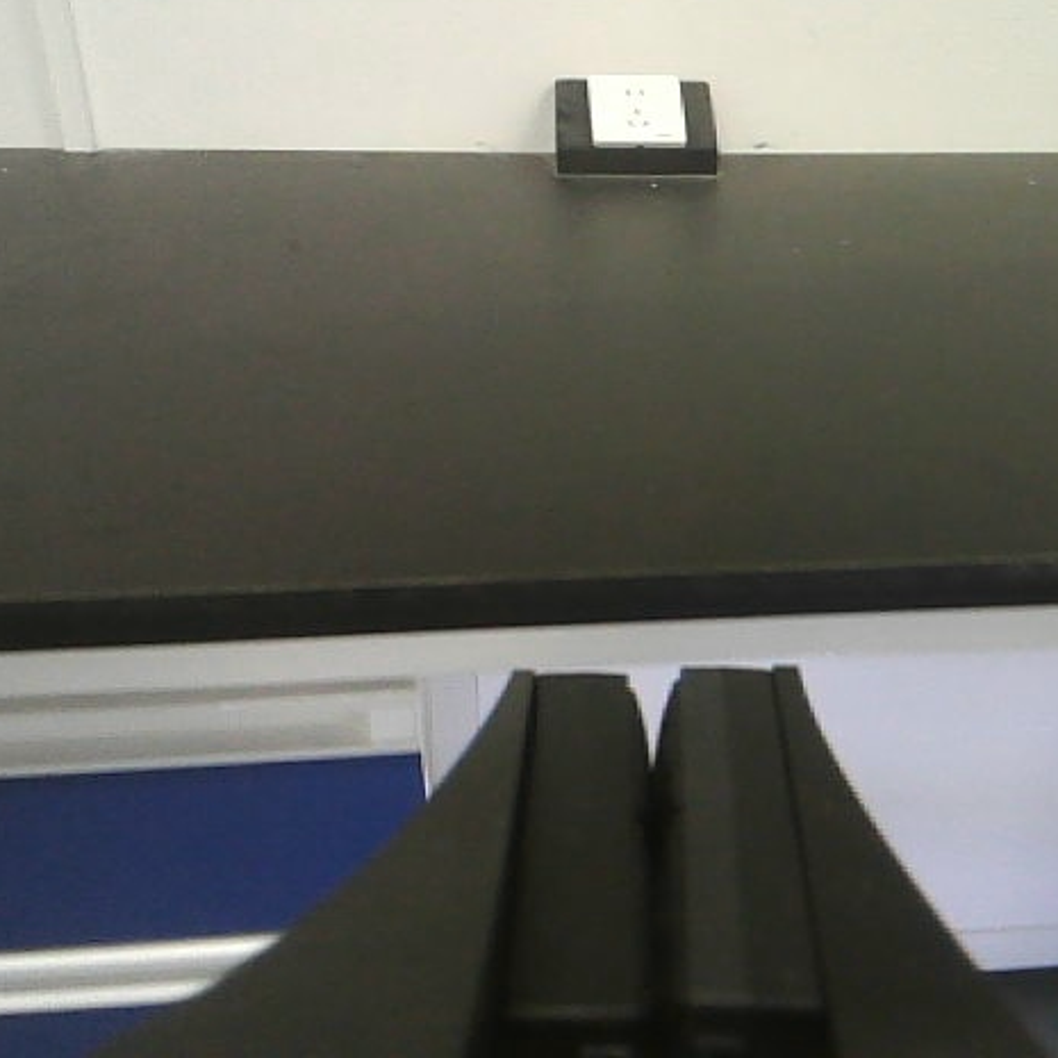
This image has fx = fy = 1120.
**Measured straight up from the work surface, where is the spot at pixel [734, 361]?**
About 0.0 cm.

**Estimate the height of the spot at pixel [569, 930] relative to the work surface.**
About 16.9 cm.

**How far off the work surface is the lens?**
About 24.0 cm.

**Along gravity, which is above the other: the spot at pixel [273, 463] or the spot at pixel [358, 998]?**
The spot at pixel [358, 998].

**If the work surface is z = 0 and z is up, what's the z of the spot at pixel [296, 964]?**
About 17.7 cm.

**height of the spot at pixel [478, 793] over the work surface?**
About 16.9 cm.

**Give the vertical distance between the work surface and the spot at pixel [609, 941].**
About 17.0 cm.

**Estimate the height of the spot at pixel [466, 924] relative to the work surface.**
About 17.5 cm.

